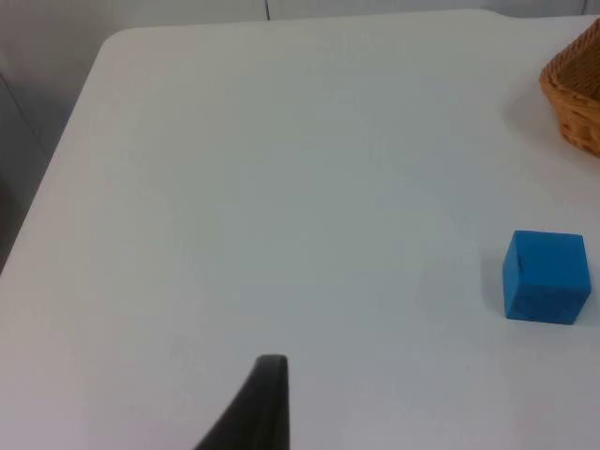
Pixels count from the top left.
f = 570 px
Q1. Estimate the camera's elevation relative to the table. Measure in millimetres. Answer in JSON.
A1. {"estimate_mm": 391}

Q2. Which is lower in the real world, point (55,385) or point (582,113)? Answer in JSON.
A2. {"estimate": "point (55,385)"}

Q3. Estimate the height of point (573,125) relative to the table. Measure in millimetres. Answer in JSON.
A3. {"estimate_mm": 30}

